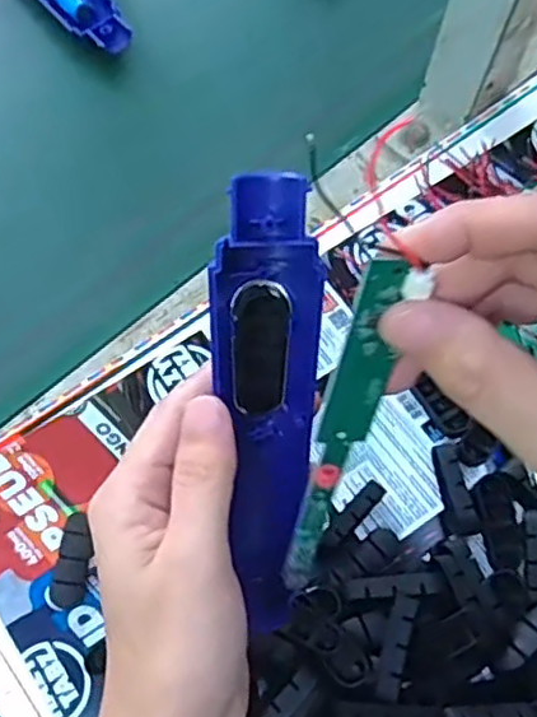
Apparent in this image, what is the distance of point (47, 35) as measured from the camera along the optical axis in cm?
56.6

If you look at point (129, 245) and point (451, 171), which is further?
point (129, 245)

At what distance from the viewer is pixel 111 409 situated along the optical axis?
0.421 meters

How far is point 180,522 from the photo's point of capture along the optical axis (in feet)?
0.848

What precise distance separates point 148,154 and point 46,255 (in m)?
0.105

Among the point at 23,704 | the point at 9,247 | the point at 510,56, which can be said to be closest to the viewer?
the point at 23,704

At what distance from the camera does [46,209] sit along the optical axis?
552mm

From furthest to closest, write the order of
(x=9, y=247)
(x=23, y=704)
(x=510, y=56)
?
(x=9, y=247)
(x=510, y=56)
(x=23, y=704)

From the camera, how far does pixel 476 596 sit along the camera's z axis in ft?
1.204

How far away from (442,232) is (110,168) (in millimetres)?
399

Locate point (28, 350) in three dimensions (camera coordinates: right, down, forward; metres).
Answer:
(-0.175, -0.005, 0.545)

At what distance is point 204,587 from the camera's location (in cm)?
25.2

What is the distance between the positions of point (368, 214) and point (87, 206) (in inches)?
8.17

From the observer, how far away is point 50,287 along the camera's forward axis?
0.552 meters

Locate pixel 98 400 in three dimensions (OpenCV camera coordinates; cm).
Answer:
(-9.6, 2.4, 42.3)

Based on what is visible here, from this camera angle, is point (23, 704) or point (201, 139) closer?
point (23, 704)

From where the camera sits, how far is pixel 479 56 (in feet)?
1.562

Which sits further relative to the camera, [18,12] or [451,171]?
[18,12]

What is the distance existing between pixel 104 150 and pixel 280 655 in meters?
0.382

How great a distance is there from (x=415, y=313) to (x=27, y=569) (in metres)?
0.262

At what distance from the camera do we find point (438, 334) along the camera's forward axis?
218 mm

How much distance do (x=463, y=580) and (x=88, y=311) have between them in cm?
32.4

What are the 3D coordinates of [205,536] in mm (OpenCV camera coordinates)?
(-21, 60, 255)
